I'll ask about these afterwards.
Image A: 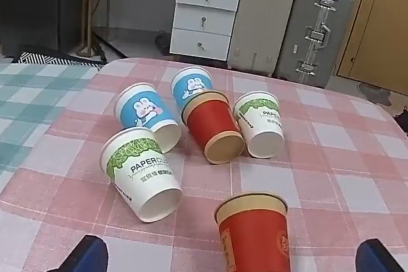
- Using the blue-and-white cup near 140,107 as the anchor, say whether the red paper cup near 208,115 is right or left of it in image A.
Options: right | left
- right
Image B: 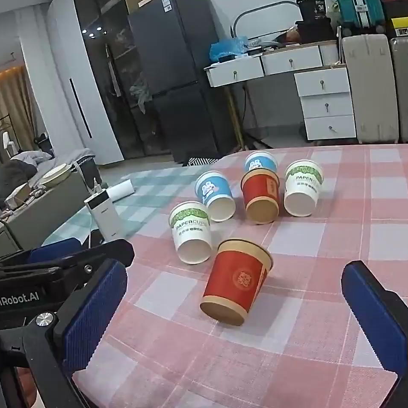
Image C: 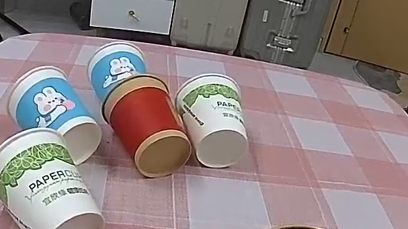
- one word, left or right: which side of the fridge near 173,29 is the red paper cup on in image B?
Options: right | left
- right
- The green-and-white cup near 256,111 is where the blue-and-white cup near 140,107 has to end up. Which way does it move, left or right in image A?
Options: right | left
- right
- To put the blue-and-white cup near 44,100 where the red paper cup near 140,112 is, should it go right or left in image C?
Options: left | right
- right
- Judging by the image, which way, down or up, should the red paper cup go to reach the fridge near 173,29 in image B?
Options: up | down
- up
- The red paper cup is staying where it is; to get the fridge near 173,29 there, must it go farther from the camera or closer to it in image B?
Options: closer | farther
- closer
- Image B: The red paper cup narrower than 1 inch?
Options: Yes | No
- No
